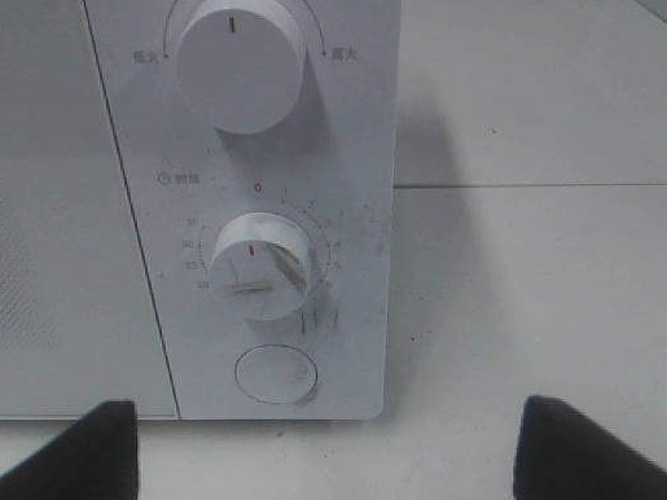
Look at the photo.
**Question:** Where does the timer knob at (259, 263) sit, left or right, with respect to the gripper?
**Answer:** Left

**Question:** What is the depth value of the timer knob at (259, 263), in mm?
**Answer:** About 225 mm

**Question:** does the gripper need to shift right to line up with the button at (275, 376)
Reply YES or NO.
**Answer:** NO

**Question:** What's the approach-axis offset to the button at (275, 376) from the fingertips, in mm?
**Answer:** About 146 mm

